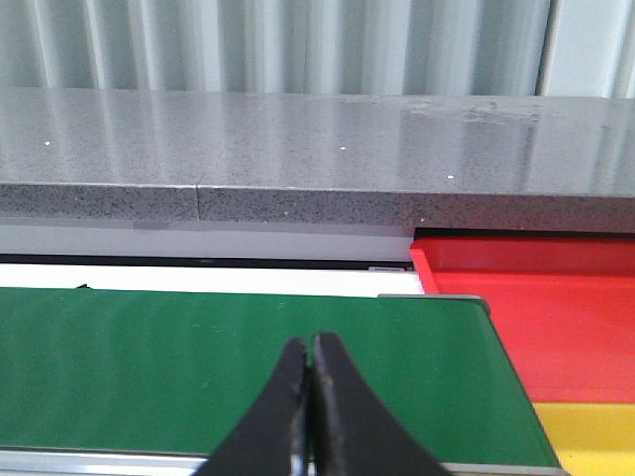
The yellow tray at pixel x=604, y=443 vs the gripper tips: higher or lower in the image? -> lower
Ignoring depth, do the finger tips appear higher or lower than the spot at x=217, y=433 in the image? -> higher
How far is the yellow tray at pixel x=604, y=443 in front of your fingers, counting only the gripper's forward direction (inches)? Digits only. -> 6.7
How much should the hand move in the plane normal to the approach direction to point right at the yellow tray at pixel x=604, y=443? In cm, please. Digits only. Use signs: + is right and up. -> [+18.2, -17.1]
